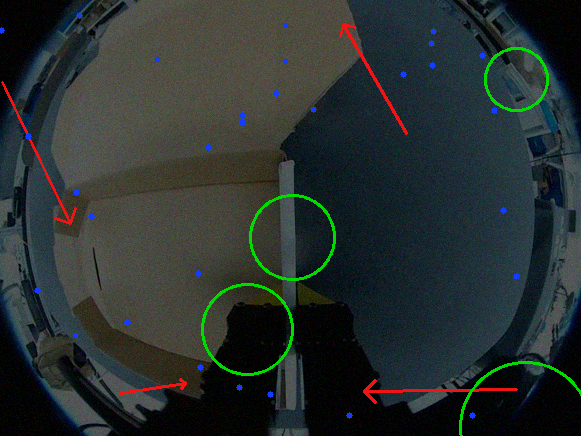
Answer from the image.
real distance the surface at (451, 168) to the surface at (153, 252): 0.230 meters.
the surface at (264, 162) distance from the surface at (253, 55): 0.090 meters.
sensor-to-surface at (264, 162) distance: 0.109 meters.
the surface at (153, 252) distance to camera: 0.102 meters.
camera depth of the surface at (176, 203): 0.102 meters.
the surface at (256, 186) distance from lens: 0.107 meters.
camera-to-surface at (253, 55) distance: 0.103 meters.
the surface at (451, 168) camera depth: 0.111 meters.
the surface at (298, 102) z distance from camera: 0.108 meters.
